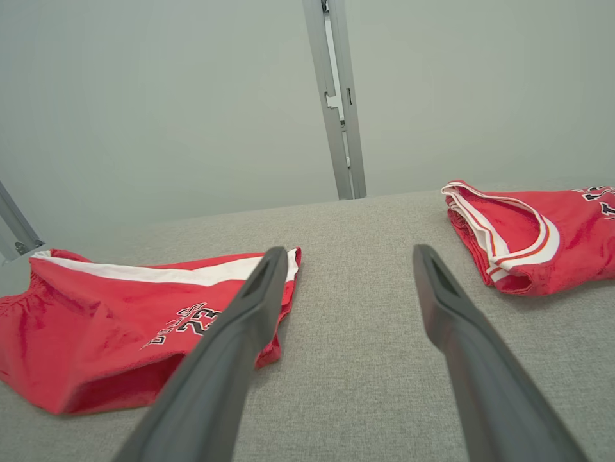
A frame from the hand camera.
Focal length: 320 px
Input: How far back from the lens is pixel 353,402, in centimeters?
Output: Roughly 21.4 cm.
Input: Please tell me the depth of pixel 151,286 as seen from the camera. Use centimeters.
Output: Close to 34.2 cm.
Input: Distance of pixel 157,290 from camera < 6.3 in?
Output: No
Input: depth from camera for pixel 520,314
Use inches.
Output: Depth: 9.3 in.
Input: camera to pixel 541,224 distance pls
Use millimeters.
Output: Estimated at 279 mm.
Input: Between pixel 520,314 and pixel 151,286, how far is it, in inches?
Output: roughly 13.6 in
